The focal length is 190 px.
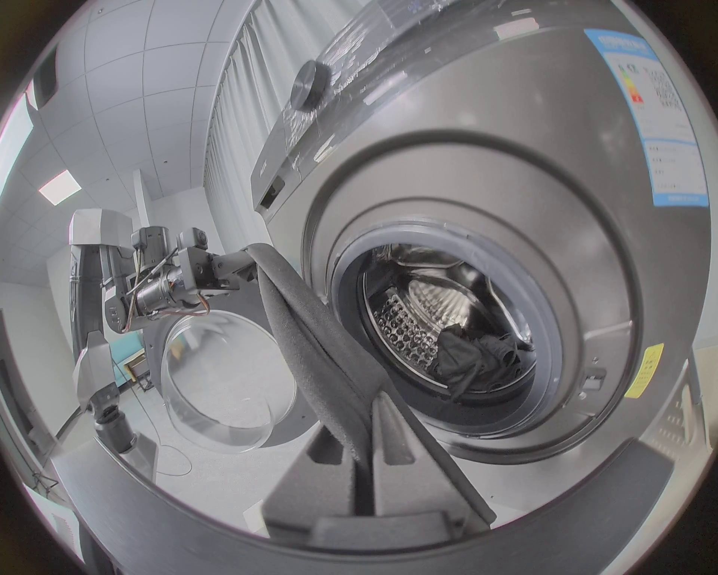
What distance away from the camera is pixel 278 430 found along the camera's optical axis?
0.370 metres

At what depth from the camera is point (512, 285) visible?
0.124 meters

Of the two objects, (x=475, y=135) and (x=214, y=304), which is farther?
(x=214, y=304)

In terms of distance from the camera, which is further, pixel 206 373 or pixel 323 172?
pixel 206 373

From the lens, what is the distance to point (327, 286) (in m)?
0.328

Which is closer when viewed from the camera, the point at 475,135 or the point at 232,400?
the point at 475,135

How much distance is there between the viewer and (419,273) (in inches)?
20.87

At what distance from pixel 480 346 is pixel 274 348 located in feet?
1.278

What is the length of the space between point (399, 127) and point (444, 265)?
0.385 m

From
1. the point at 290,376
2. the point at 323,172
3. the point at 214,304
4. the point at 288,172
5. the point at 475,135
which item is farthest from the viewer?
the point at 290,376

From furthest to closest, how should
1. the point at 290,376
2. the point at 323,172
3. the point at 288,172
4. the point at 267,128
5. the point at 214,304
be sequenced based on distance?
1. the point at 267,128
2. the point at 290,376
3. the point at 214,304
4. the point at 288,172
5. the point at 323,172

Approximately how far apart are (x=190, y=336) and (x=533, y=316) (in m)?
0.496

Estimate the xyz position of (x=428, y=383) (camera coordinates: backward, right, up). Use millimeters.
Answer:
(-347, 135, -191)

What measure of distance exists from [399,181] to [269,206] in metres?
0.288

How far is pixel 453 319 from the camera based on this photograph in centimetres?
50.6

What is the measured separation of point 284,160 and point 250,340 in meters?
0.307

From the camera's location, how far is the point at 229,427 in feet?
1.133

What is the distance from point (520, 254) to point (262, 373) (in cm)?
43.1

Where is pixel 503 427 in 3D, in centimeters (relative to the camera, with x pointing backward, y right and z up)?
(-17.1, 17.5, -17.2)

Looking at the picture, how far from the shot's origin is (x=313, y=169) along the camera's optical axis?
0.690ft

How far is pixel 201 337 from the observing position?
11.84 inches

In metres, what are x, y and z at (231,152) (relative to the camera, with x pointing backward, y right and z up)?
(-1.587, -1.378, 1.444)

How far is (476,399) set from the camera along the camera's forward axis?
0.261 meters
